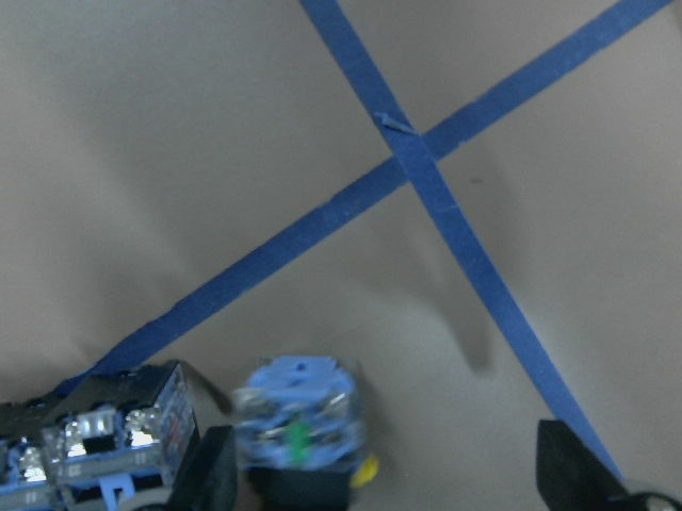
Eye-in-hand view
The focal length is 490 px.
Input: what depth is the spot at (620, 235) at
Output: Its depth is about 0.174 m.
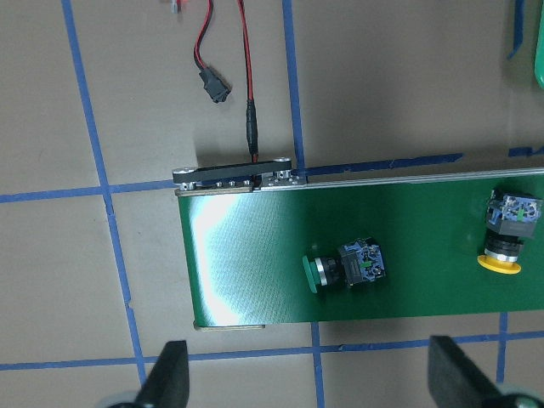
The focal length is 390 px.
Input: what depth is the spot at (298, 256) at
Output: Its depth is about 0.411 m.
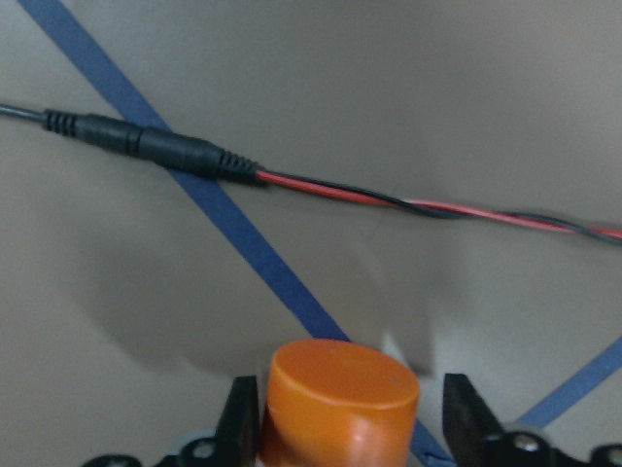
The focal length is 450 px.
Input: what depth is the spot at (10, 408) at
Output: Its depth is about 0.162 m.
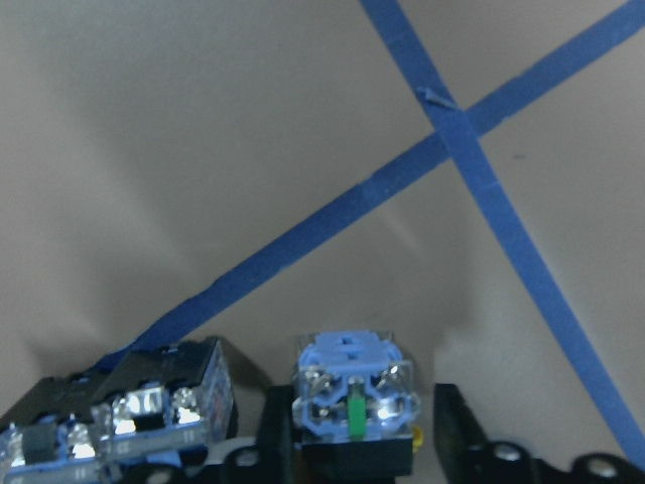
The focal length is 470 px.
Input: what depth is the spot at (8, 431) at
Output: Its depth is about 0.123 m.
